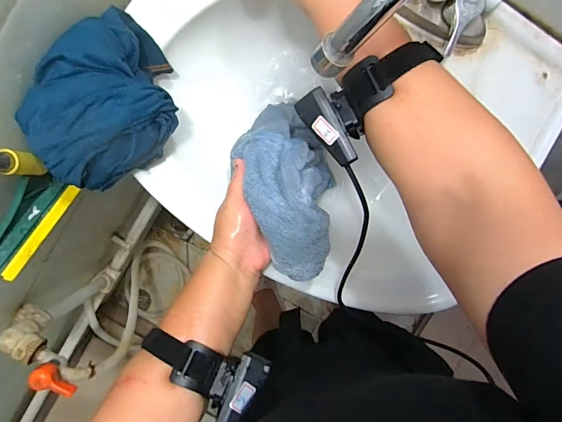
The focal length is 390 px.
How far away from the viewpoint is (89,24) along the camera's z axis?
34.7 centimetres

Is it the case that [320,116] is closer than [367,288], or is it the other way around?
[320,116]

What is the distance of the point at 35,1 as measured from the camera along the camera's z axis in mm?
313

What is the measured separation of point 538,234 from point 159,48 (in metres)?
0.385

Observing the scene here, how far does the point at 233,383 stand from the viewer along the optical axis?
34.1 centimetres

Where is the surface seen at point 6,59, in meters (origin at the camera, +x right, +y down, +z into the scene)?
(-0.228, -0.126, 0.323)

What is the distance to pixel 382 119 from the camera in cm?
28.0

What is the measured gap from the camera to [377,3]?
20.7 cm

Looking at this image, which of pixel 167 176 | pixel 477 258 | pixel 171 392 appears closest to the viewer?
pixel 477 258

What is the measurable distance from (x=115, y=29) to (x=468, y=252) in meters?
0.350

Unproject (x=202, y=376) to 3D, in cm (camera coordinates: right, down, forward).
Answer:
(-6.5, 13.8, 32.3)

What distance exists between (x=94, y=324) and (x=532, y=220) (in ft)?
3.042

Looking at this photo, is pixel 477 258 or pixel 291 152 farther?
pixel 291 152

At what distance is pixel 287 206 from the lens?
0.391m

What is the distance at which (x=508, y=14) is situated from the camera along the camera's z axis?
41.0cm

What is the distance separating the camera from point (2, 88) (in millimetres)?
336

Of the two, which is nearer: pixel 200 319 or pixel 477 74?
pixel 200 319

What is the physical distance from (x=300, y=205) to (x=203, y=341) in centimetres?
16.0

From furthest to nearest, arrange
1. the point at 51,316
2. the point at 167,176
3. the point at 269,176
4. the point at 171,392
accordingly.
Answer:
the point at 51,316
the point at 167,176
the point at 269,176
the point at 171,392

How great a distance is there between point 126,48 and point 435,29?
313mm

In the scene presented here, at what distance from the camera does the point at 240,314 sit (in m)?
0.366

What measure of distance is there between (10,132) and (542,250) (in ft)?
1.427

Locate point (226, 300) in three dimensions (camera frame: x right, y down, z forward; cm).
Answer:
(-5.0, 8.2, 35.8)
